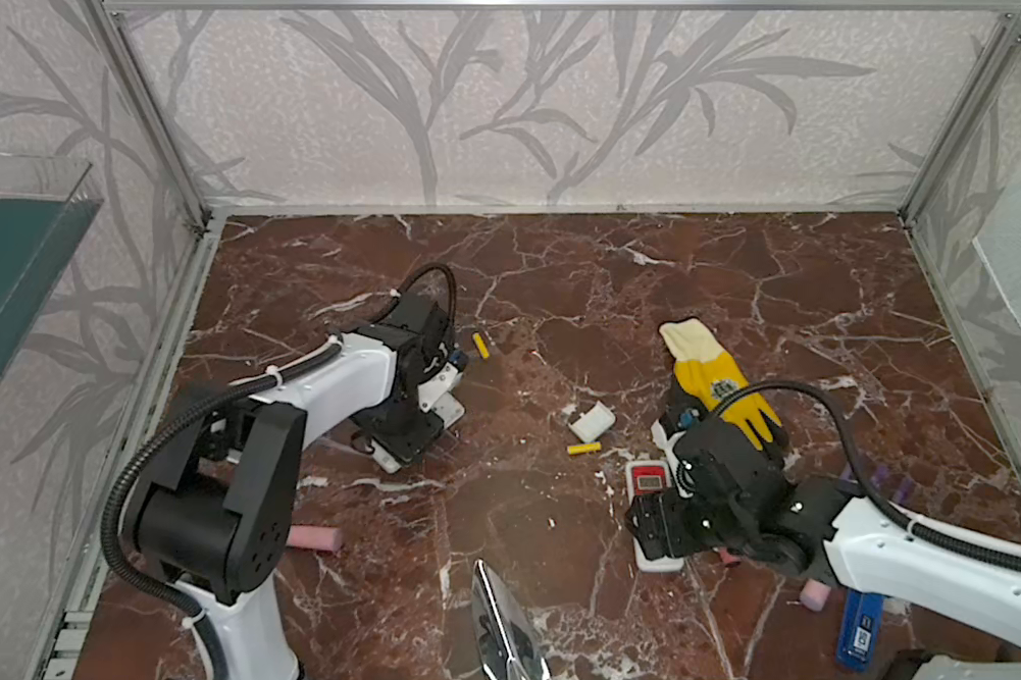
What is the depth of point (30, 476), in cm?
87.5
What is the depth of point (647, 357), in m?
1.069
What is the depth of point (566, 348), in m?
1.086
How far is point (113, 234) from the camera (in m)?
1.059
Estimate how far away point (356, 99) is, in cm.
112.6
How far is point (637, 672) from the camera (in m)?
0.808
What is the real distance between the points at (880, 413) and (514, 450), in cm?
49.8
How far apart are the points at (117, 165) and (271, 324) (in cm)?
31.0
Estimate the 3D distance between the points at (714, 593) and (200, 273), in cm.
88.5
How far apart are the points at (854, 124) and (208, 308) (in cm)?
103.4
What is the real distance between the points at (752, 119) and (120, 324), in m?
0.990
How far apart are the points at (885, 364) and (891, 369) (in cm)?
1.1
